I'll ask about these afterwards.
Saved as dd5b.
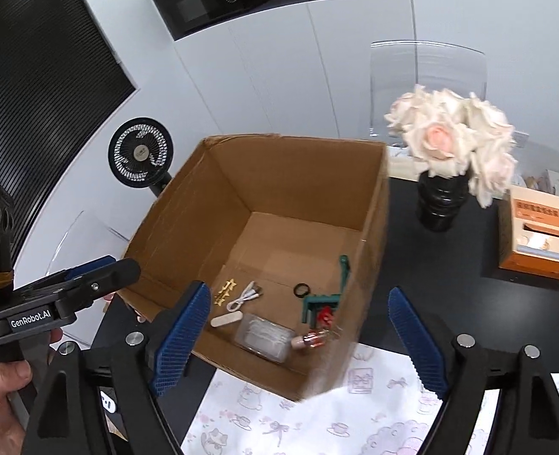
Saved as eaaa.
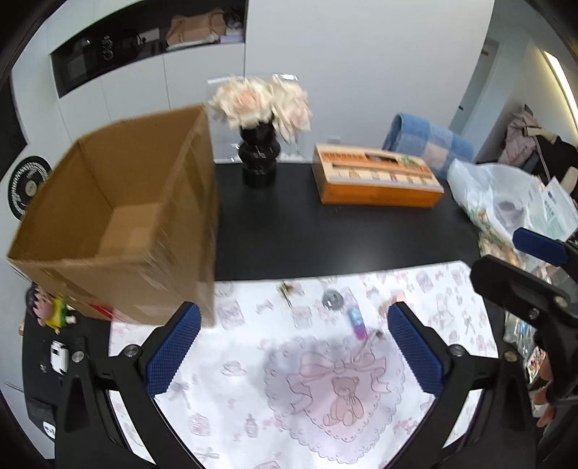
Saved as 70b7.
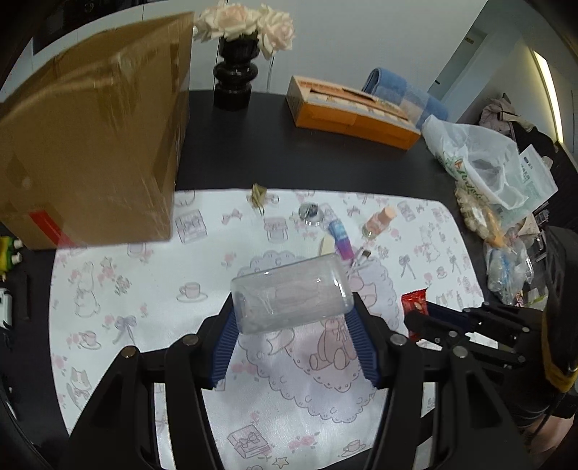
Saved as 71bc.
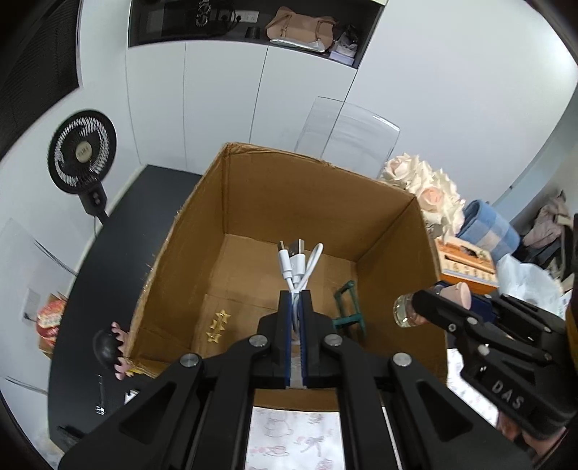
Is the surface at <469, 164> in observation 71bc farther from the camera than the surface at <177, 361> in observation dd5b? yes
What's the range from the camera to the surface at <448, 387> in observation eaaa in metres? 0.047 meters
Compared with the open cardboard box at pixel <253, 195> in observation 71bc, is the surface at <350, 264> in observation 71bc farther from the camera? yes
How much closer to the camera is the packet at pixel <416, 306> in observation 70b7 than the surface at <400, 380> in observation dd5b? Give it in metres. 0.149 meters
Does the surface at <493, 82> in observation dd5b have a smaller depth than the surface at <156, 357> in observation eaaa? no
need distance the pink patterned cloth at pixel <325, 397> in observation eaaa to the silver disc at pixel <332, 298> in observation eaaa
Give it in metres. 0.167 meters
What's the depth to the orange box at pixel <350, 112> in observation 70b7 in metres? 0.405 meters
